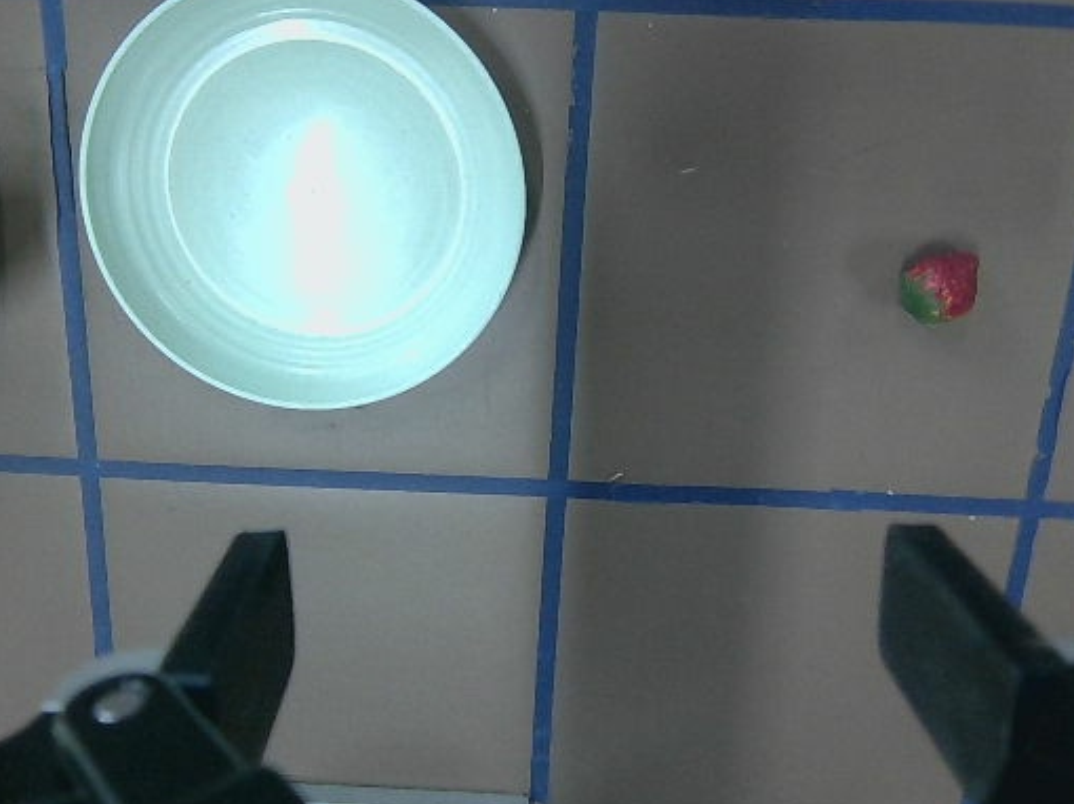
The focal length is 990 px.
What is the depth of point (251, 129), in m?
0.442
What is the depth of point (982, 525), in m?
0.497
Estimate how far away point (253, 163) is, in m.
0.447
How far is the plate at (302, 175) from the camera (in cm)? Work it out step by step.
Actual size ≈ 19.4 cm
Edge pixels: (81, 186), (523, 186)
Size in the image = 523 − 81 = 442 px
Depth = focal length × actual size ÷ size in the image = 990 × 19.4 ÷ 442 = 43.5 cm
